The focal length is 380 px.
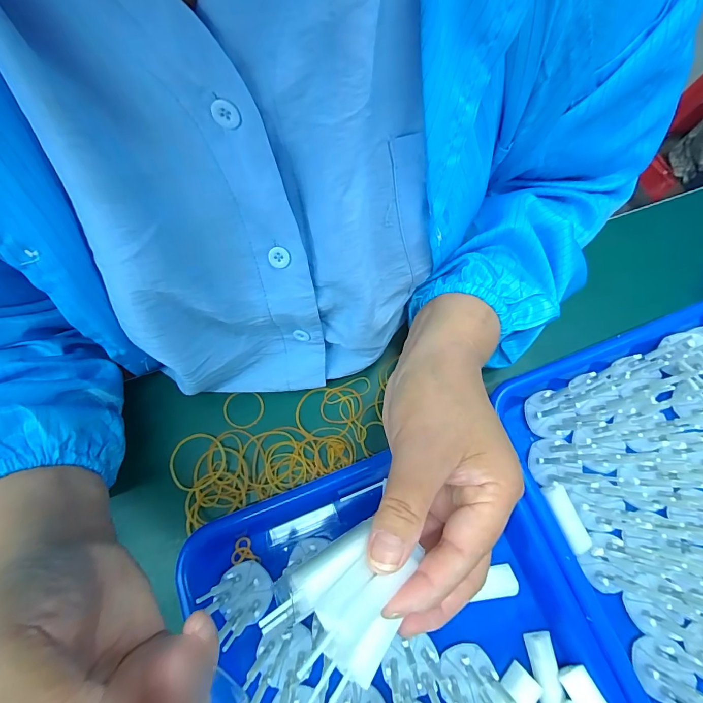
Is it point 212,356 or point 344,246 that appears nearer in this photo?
point 344,246

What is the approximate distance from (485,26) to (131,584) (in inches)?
11.94

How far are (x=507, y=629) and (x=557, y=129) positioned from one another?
34.0 cm

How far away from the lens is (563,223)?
9.94 inches

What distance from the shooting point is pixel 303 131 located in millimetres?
175

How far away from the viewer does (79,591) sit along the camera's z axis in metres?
0.162

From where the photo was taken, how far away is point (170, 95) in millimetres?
161

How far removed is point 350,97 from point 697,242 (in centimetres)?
56.4

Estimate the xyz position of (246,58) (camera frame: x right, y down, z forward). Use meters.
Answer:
(-0.043, -0.119, 0.154)

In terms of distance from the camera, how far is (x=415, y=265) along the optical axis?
0.241m

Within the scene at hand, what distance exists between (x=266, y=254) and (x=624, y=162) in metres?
0.259

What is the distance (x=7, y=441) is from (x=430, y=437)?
0.783 feet

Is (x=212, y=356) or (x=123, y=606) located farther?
(x=212, y=356)

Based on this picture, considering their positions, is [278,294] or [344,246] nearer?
[344,246]

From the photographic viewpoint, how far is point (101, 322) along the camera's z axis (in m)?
0.222

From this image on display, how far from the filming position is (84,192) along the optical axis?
6.34 inches

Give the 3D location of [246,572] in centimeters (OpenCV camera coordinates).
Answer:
(-7.6, 16.0, 27.5)

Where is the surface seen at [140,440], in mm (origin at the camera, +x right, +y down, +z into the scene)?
(-176, 74, 316)

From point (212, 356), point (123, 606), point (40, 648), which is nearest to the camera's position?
point (40, 648)

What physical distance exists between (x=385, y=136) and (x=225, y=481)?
0.266 m

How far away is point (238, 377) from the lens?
30.5cm

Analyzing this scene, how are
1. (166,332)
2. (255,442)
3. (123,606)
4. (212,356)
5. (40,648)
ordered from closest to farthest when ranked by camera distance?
(40,648)
(123,606)
(166,332)
(212,356)
(255,442)

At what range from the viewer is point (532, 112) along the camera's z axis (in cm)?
20.8
